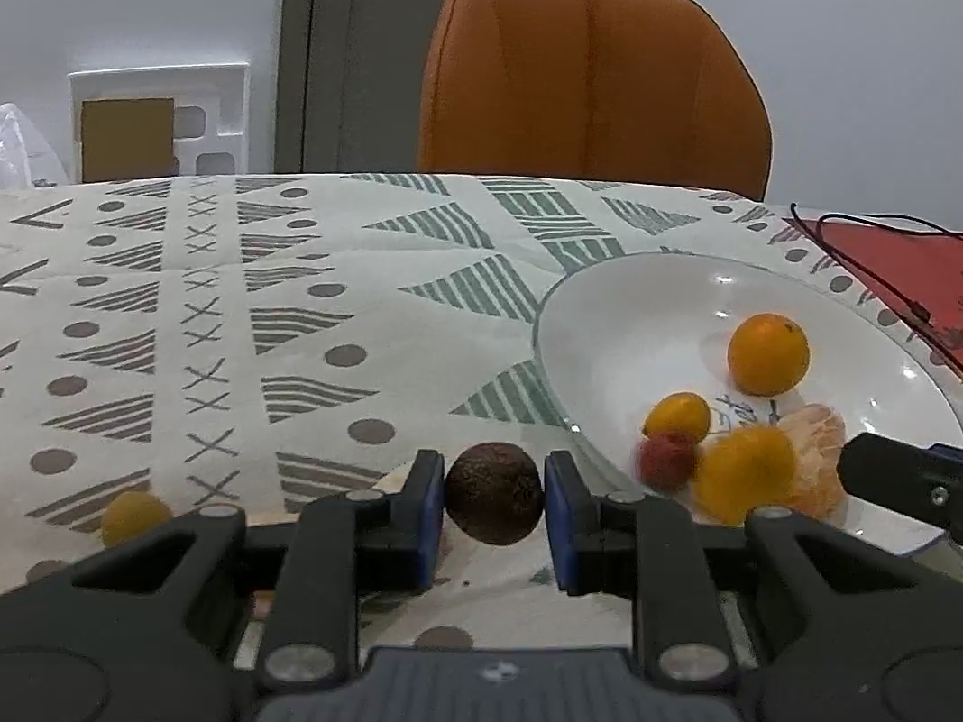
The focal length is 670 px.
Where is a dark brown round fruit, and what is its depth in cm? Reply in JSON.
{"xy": [495, 493], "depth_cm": 13.0}
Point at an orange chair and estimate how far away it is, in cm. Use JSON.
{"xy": [590, 86], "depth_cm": 78.2}
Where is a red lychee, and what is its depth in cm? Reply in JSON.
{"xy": [666, 461], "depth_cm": 24.3}
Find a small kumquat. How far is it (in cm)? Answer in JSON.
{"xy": [677, 416], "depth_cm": 25.8}
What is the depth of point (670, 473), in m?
0.243
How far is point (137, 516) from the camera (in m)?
0.181
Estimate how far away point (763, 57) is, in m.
1.213
